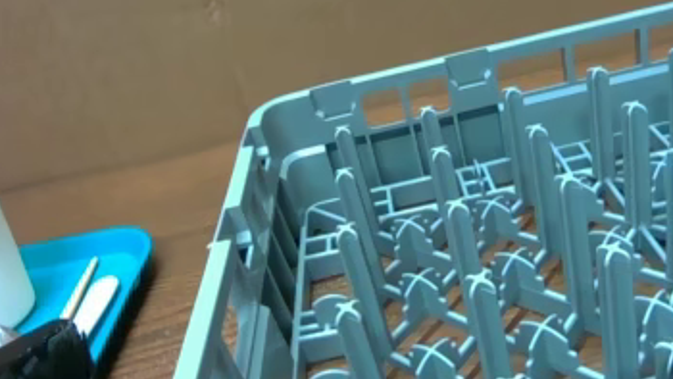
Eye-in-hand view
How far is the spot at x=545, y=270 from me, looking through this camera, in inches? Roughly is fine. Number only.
14
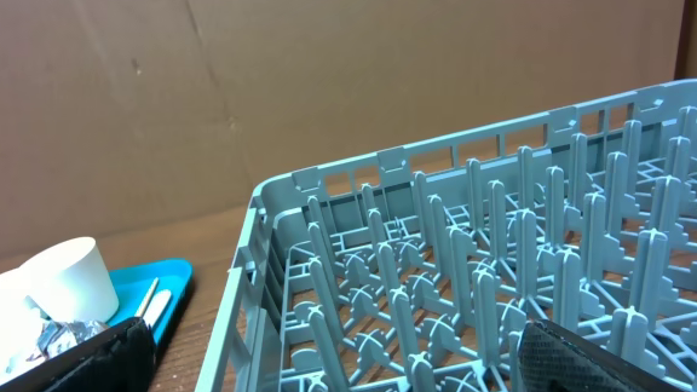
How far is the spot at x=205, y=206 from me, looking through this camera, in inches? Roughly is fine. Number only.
25
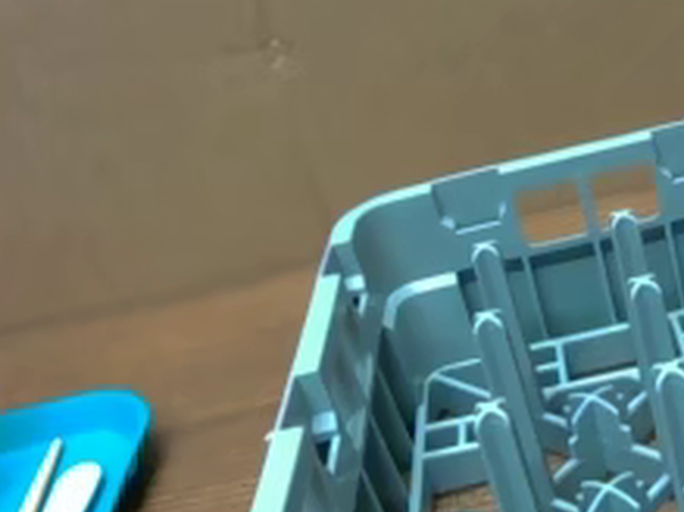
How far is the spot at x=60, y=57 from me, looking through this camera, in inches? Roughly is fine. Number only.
25
